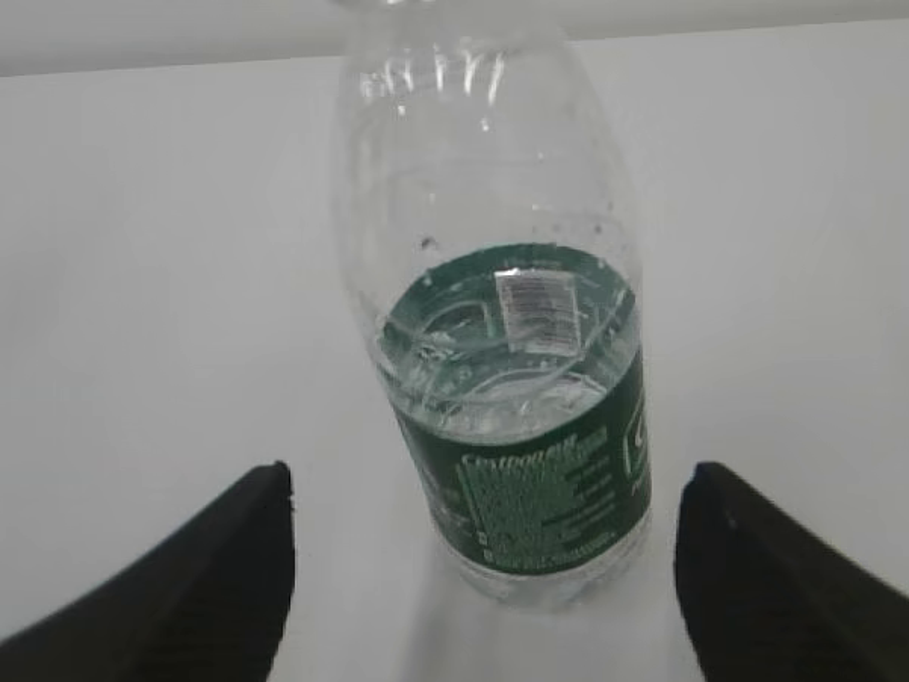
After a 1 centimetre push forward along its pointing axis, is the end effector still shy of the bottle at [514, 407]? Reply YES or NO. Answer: YES
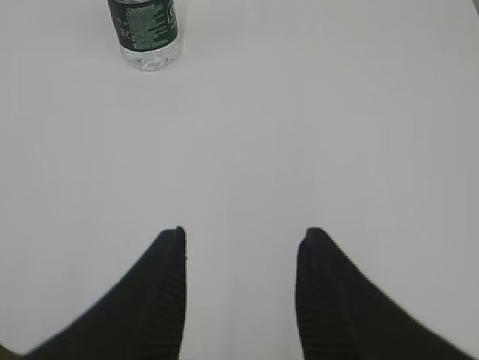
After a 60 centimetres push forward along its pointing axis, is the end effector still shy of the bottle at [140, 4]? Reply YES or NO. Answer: NO
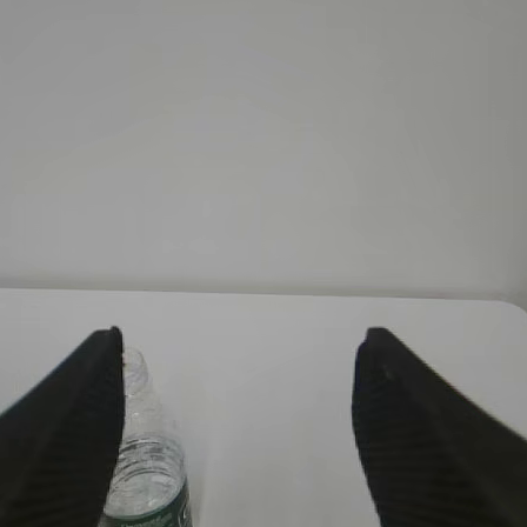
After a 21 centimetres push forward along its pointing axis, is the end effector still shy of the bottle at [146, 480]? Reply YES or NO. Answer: NO
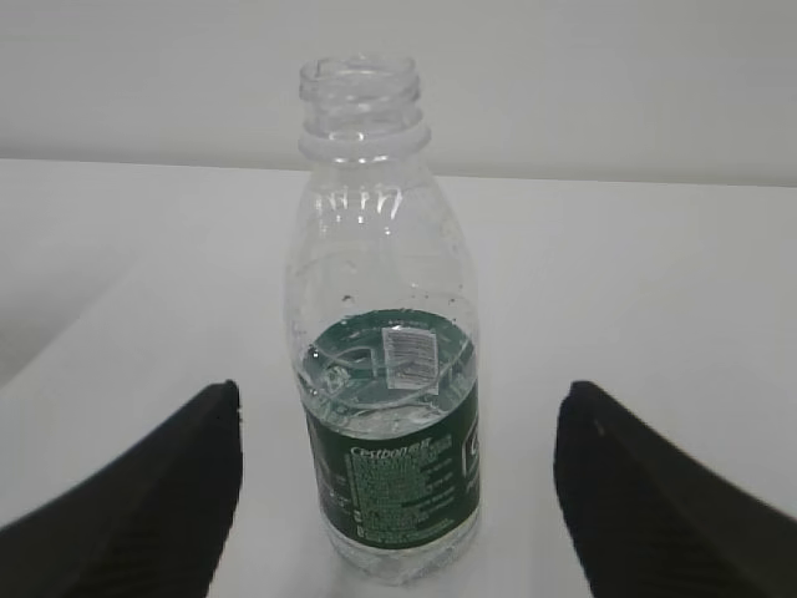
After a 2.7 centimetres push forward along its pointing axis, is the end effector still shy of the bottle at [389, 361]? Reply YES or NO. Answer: YES
